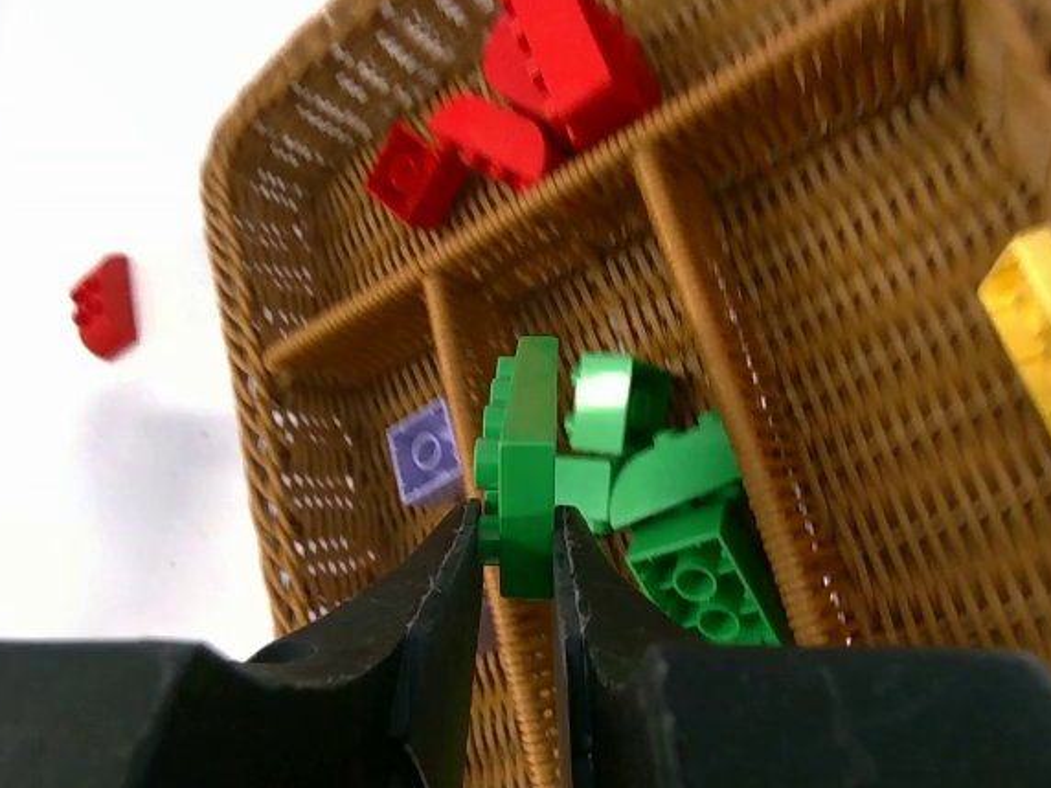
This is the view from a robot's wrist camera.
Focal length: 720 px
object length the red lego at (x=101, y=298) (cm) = 6
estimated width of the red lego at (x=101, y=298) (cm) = 4
